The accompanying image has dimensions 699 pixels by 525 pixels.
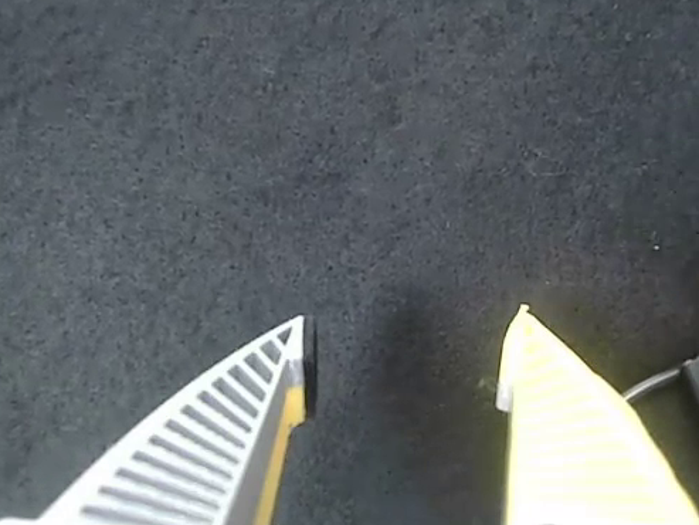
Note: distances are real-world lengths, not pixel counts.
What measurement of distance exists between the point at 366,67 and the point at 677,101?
0.233 ft

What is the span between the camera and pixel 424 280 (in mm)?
150

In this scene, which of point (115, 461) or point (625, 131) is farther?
point (625, 131)

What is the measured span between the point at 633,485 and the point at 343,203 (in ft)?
0.289

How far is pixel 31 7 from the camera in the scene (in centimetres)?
15.9

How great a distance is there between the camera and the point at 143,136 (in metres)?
0.156

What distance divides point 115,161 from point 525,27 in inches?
4.05

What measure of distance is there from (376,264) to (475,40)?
5.7 cm

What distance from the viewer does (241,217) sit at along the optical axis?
0.505ft

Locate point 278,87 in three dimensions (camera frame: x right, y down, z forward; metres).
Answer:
(-0.017, -0.042, 0.154)

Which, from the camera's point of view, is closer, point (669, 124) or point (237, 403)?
point (237, 403)

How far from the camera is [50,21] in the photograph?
0.158 metres

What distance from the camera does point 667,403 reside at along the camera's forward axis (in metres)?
0.145

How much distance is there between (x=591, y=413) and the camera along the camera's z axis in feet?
0.318

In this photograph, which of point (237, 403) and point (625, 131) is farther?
point (625, 131)

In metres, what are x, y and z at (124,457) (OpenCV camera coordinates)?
(-0.030, 0.026, 0.088)

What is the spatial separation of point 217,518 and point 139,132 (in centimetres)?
10.5

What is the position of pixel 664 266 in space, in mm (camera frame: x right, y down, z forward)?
(70, 1, 146)

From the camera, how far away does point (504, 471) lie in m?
0.148

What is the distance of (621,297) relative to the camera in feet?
0.480

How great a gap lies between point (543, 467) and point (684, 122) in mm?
95
